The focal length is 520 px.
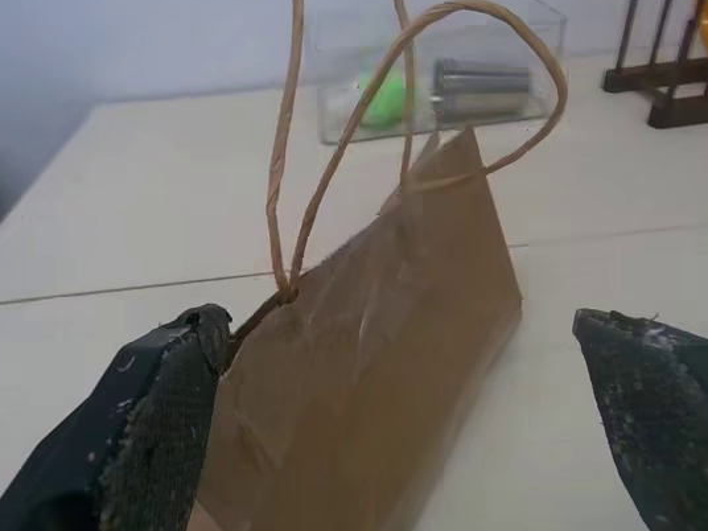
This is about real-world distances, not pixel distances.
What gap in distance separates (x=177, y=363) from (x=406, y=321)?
13.8cm

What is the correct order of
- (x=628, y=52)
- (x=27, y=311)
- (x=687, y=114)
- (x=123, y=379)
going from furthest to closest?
1. (x=628, y=52)
2. (x=687, y=114)
3. (x=27, y=311)
4. (x=123, y=379)

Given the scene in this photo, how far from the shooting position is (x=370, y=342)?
0.612 ft

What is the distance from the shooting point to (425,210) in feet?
0.73

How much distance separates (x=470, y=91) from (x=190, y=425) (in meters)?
0.49

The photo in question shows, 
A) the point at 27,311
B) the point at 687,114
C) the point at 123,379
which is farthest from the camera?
the point at 687,114

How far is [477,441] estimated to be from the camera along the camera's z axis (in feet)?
0.83

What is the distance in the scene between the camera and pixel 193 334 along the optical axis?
87mm

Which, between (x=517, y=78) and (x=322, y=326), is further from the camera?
(x=517, y=78)

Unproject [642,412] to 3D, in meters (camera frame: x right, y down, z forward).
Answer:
(0.044, 0.023, 0.079)

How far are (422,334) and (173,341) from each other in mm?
149

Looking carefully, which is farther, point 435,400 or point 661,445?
point 435,400

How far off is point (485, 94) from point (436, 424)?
0.38 m

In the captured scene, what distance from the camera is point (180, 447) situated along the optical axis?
7.7cm

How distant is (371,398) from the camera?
0.18m

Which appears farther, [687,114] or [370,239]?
[687,114]

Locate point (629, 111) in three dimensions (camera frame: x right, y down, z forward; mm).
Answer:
(274, -153, 518)

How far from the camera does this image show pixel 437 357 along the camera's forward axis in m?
0.23

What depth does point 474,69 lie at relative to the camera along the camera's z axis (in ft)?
1.70

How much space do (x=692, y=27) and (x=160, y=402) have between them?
60.3cm

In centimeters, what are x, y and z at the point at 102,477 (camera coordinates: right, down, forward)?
(-2.8, 2.4, 5.7)

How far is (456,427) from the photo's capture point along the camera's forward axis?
25.5 cm

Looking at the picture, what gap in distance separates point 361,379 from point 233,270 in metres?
0.22
